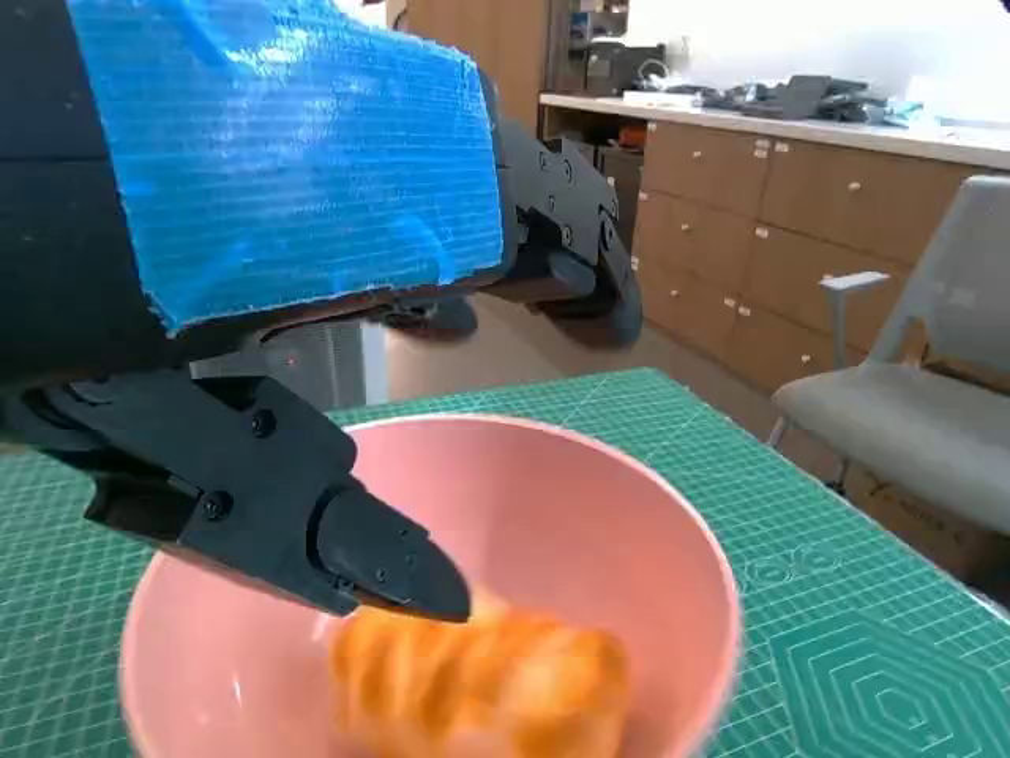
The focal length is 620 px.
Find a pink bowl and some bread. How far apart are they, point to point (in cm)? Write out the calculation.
Pink bowl: pixel (545, 514), depth ≈ 28.8 cm
Bread: pixel (513, 682), depth ≈ 21.5 cm
Offset in the image plane ≈ 4.7 cm
Depth offset = 28.8 - 21.5 = 7.3 cm
Total distance = sqrt(offset in the image plane^2 + depth offset^2) = sqrt(4.7^2 + 7.3^2) = 8.7 cm
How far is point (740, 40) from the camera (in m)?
2.196
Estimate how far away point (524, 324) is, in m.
2.325
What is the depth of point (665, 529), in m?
0.242
